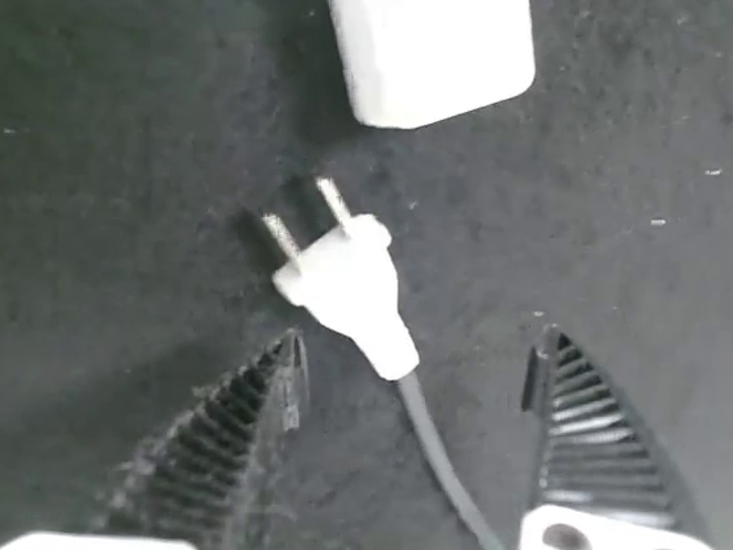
depth of the surface at (691, 16)	16.3 cm
estimated depth of the white outlet socket block at (425, 37)	10.7 cm
the surface at (321, 124) distance to camera	12.6 cm
shallower of the surface at (299, 515) and the surface at (65, 317)	the surface at (65, 317)
distance camera to the white two-prong plug at (334, 275)	12.5 cm
distance from camera to the surface at (533, 294)	17.3 cm
the surface at (691, 16) distance from the surface at (299, 515)	17.1 cm
